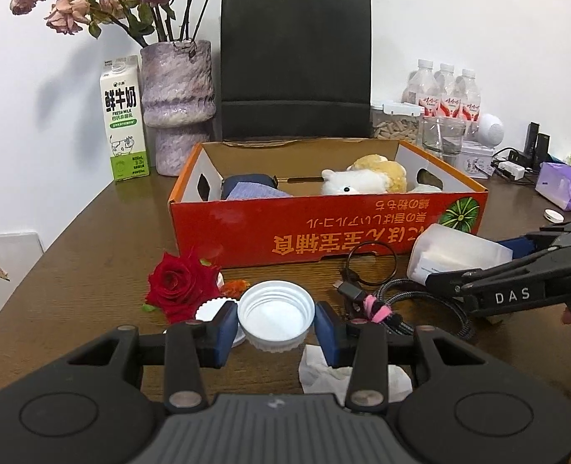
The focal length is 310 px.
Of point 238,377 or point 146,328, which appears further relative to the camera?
point 146,328

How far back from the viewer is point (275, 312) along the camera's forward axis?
143mm

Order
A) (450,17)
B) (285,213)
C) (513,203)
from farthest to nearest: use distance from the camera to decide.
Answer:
1. (450,17)
2. (513,203)
3. (285,213)

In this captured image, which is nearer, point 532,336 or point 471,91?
point 532,336

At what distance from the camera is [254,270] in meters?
0.286

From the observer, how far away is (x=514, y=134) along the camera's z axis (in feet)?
2.130

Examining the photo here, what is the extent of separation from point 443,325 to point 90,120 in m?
0.719

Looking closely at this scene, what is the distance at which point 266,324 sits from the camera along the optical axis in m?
0.138

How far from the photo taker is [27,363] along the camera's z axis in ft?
0.548

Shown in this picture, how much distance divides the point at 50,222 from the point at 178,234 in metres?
0.660

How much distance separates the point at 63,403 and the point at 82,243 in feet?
1.148

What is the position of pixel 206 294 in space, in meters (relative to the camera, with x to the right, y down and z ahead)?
(-0.060, 0.048, 0.228)

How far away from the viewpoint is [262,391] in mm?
175

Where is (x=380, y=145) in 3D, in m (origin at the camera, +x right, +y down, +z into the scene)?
(0.155, -0.140, 0.475)

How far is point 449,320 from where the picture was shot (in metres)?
0.221

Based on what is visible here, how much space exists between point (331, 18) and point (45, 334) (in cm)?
56.7

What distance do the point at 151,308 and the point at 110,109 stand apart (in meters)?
0.410

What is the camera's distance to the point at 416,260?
22.9 cm

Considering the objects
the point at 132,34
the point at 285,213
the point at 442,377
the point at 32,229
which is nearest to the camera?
the point at 442,377

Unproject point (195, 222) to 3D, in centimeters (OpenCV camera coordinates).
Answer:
(-7.6, -0.8, 25.6)

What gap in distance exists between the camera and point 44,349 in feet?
0.602

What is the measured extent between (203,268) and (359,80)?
1.350 feet

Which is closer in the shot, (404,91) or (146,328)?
(146,328)
